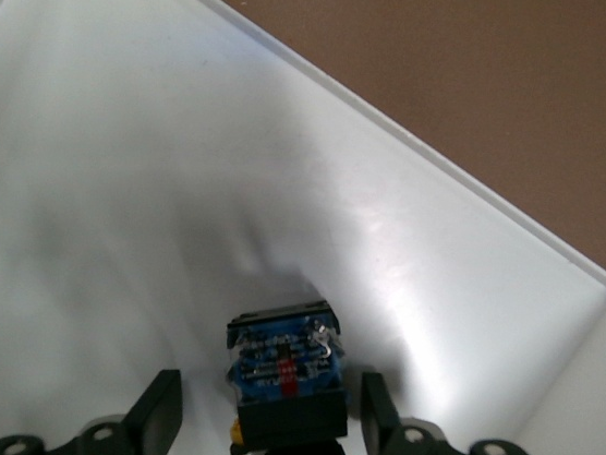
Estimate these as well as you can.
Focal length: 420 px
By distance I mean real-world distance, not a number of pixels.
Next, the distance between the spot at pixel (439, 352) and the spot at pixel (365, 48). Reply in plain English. Roughly 16 cm.
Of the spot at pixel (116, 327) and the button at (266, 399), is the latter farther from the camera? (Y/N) N
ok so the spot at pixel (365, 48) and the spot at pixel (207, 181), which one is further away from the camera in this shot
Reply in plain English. The spot at pixel (365, 48) lies farther out.
